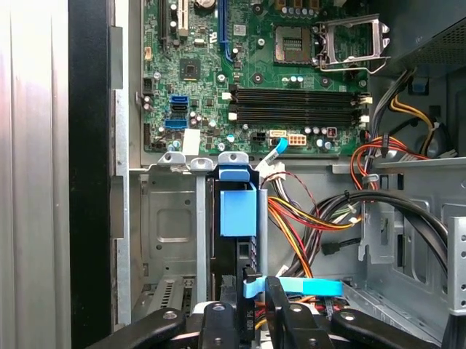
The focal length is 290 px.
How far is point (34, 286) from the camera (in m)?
0.300
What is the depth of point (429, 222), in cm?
22.2
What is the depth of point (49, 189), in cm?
30.1
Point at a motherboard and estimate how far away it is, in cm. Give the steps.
Pixel: (237, 80)
Opposite edges: (142, 78), (367, 78)
Apparent size = 367 − 142 = 225 px
Real size ≈ 24.1 cm
Distance from the camera = focal length × real size / apparent size = 290 × 24.1 / 225 = 31.1 cm
